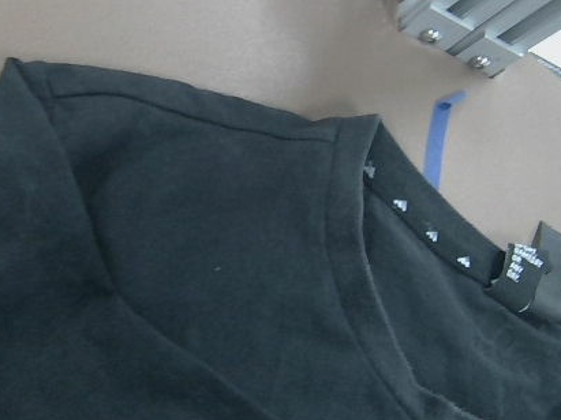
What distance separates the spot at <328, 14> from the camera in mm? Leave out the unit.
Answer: 304
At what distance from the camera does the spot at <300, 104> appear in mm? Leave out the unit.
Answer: 281
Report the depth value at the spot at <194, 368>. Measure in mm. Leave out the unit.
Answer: 215
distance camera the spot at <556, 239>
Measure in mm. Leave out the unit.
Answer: 332
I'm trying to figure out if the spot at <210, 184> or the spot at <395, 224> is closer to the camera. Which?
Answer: spot at <210, 184>
